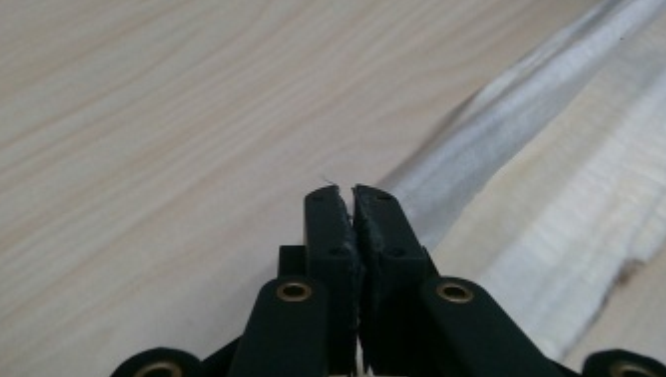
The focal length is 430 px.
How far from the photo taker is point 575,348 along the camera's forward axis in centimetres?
16.1

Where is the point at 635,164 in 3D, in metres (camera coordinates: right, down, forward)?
(0.140, -0.011, 0.208)

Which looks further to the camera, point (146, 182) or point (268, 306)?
point (146, 182)

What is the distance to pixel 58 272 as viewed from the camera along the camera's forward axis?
167 millimetres

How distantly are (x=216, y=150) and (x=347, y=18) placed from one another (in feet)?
0.389

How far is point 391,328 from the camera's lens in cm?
8.1

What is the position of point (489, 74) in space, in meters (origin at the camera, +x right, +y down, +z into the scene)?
(0.084, -0.061, 0.238)

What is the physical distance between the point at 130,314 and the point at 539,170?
0.186m

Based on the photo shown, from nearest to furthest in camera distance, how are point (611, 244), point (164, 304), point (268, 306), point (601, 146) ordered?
point (268, 306) < point (164, 304) < point (611, 244) < point (601, 146)

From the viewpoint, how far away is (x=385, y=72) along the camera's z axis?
0.773 feet

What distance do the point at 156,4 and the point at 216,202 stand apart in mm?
150

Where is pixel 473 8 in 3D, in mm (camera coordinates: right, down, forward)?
(85, -109, 269)

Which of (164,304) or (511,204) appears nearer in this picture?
(164,304)

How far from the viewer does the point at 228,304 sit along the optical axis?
0.538ft

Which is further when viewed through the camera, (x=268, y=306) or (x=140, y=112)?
(x=140, y=112)

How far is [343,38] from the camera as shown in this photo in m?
0.249

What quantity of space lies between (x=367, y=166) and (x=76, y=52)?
0.576 ft

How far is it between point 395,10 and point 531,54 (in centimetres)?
8.2

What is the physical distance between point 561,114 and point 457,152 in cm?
7.0

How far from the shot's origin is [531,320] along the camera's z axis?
16.6 cm

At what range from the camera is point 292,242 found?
0.179 m

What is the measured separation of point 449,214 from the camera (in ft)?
0.606

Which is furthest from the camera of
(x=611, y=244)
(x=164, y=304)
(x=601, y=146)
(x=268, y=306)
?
(x=601, y=146)
